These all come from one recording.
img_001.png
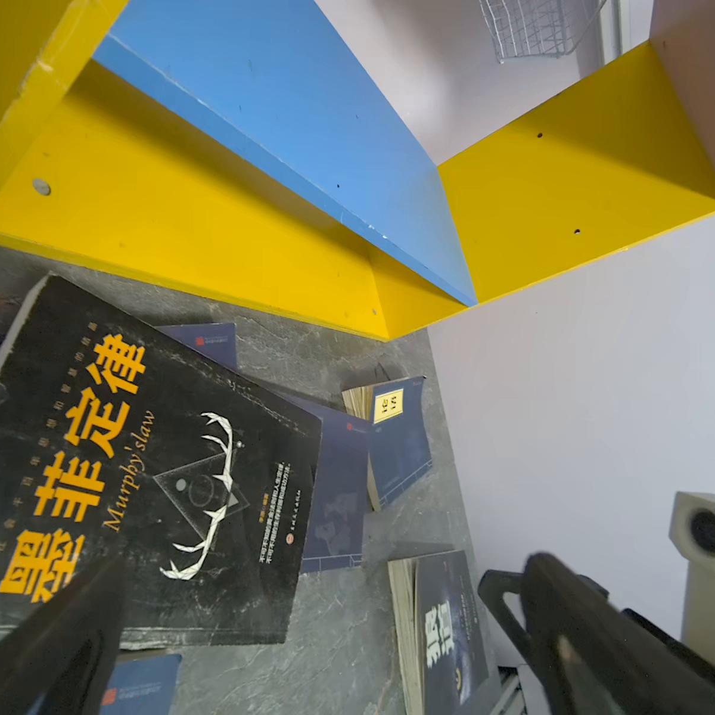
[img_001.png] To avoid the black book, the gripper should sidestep right.
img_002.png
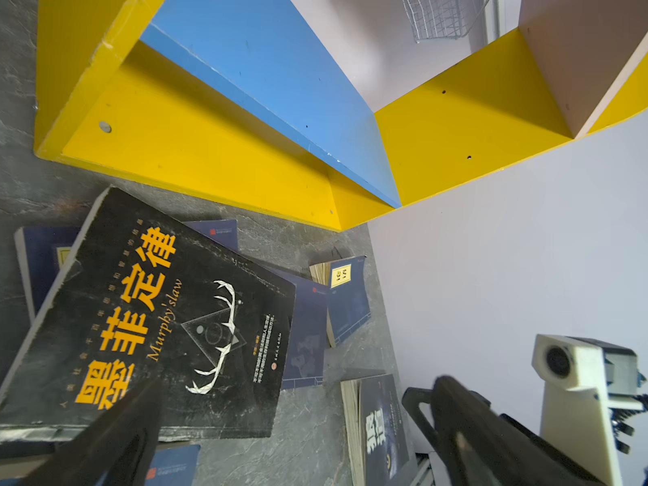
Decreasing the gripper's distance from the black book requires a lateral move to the left.
